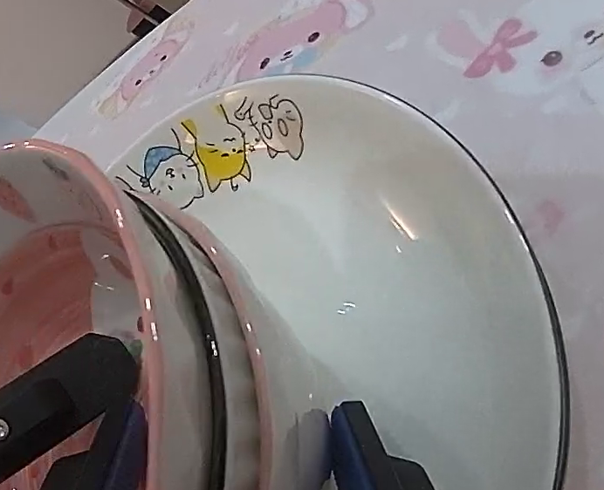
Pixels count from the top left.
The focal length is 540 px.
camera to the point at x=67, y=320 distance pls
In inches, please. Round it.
About 6 inches.
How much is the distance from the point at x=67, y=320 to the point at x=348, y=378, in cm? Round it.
Roughly 8 centimetres in a straight line.
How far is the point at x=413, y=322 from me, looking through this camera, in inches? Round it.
Maybe 6 inches.
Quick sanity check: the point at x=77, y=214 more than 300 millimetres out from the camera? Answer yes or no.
no
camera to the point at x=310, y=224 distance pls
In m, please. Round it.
Maybe 0.17 metres.
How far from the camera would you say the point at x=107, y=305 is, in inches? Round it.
Roughly 6 inches from the viewpoint.
